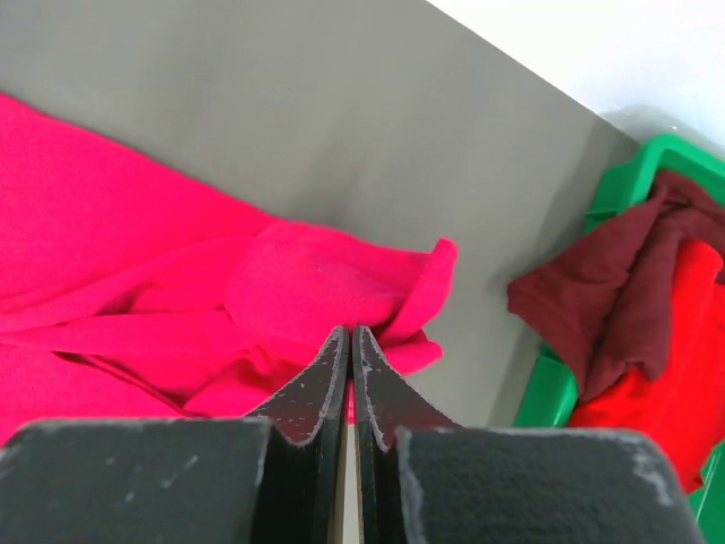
Depth reading at the dark red t-shirt at [612, 295]? Roughly 30.6 centimetres
Depth reading at the point at [561, 408]? Roughly 31.3 centimetres
Depth reading at the point at [187, 88]? Roughly 30.7 centimetres
Depth reading at the point at [593, 117]? Roughly 37.7 centimetres
Depth reading at the point at [662, 373]? Roughly 27.5 centimetres
Depth reading at the point at [325, 163]? Roughly 33.0 centimetres
How far from the camera would you say the point at [607, 206] is? Roughly 35.3 centimetres
